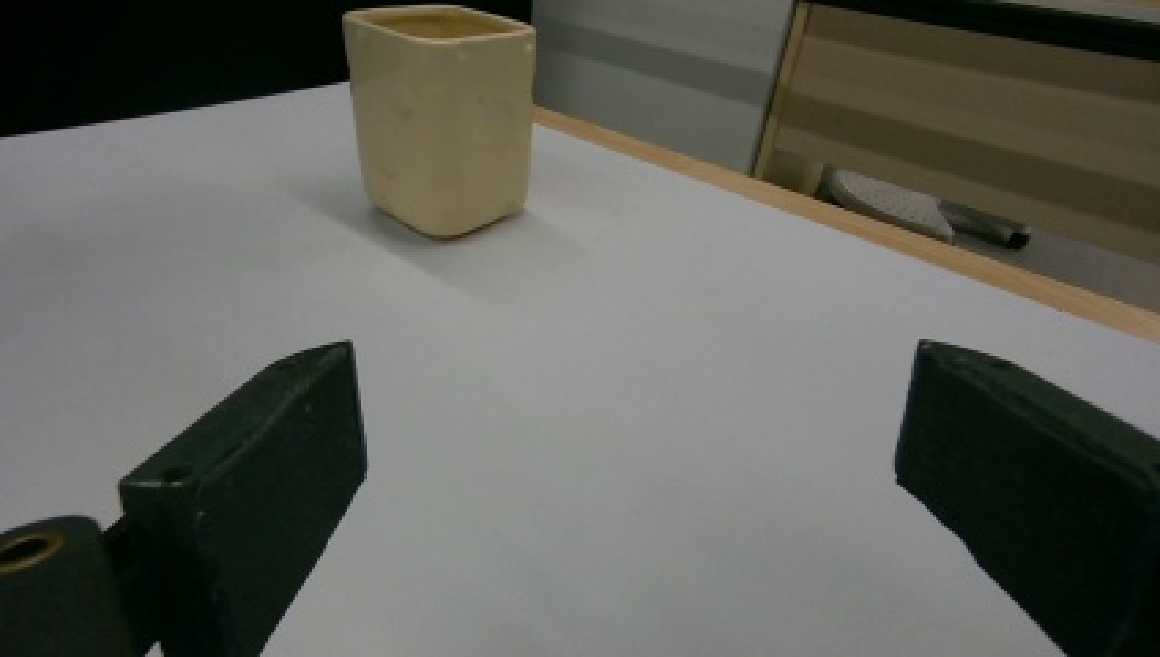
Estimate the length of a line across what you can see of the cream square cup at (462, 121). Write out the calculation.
True span ≈ 9.7 cm
Endpoints: (357, 121), (532, 121)
Span in pixels = 532 − 357 = 175 px
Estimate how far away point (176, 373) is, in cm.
23.9
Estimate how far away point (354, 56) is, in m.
0.31
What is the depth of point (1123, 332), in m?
0.33
